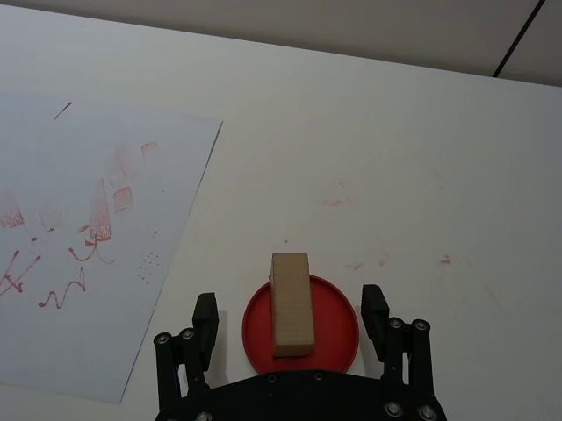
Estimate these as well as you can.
what length is the stamp
Roughly is fine.
0.06 m

closest to cam between the stamp and the white table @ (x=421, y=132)?
the stamp

In the real world, how wide is the stamp? Roughly is fine.
0.02 m

